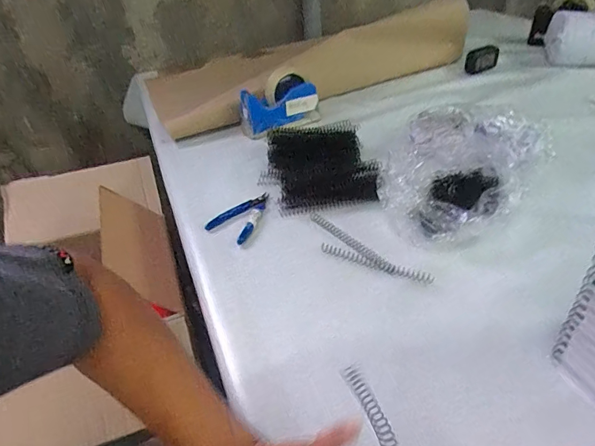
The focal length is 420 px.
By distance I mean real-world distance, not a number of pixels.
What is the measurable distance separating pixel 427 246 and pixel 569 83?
0.709 metres

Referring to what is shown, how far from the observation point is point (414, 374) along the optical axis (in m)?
0.421

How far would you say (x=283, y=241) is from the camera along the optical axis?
596 mm

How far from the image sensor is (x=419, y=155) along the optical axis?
2.133ft

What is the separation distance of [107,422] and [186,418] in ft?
1.127

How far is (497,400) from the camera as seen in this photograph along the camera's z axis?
396 millimetres

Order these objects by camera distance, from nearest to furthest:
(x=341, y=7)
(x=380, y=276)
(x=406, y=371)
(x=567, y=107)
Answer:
1. (x=406, y=371)
2. (x=380, y=276)
3. (x=567, y=107)
4. (x=341, y=7)

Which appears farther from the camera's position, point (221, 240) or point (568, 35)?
point (568, 35)

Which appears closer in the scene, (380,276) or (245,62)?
(380,276)

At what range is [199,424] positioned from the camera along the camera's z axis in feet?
1.031

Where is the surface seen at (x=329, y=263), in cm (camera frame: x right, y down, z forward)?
(4.3, 5.4, 55.5)

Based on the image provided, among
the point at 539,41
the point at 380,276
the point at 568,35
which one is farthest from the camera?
the point at 539,41

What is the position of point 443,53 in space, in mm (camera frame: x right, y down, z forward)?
(362, -422, 1037)

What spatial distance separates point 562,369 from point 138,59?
53.58 inches

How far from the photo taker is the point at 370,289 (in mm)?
512

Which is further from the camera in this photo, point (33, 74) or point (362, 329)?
point (33, 74)

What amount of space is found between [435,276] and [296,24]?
159.1cm

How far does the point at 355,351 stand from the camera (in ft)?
1.455

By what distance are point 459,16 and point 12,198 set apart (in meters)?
1.046

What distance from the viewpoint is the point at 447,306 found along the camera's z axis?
19.14 inches

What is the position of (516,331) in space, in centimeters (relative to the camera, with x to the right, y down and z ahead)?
(23.9, 11.9, 45.7)

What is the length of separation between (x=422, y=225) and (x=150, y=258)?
1.981 ft

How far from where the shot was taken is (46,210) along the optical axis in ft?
2.708
